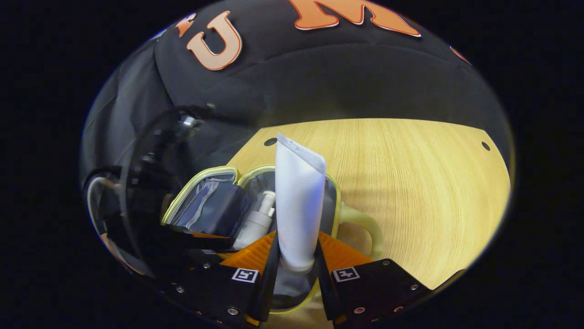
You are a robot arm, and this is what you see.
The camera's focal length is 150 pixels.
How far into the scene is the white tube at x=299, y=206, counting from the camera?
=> approx. 8.5 cm
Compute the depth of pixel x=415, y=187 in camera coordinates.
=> approx. 20.4 cm
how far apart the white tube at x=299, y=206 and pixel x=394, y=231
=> approx. 20.1 cm
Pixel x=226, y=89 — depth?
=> approx. 42.8 cm
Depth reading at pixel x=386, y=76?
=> approx. 26.5 cm
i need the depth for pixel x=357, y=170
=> approx. 28.4 cm
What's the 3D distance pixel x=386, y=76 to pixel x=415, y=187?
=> approx. 34.1 cm
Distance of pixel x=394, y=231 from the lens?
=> approx. 17.0 cm
